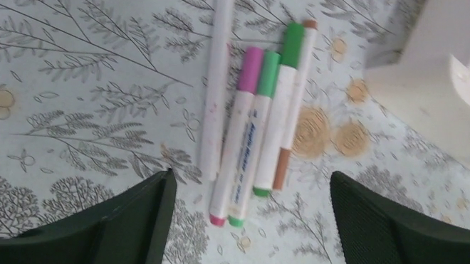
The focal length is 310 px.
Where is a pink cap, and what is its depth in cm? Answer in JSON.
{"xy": [255, 53], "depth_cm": 20.4}
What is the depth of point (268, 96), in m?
0.207
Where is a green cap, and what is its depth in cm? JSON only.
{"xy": [295, 32], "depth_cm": 21.0}
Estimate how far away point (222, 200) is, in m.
0.205
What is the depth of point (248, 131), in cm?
20.8
